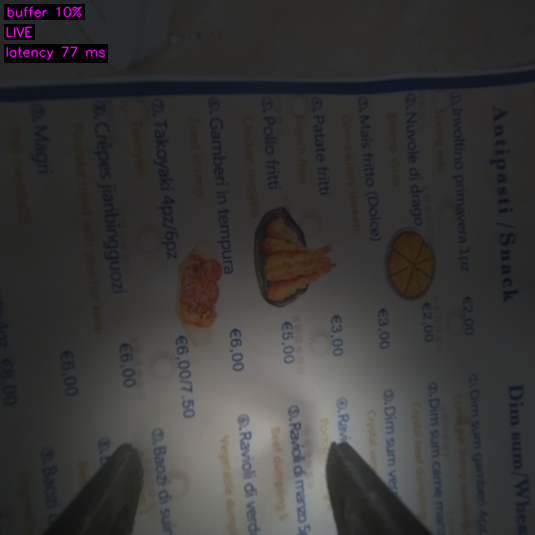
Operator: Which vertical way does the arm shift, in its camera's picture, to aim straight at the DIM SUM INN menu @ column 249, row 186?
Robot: up
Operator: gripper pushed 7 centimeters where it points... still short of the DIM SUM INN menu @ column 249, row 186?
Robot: nope
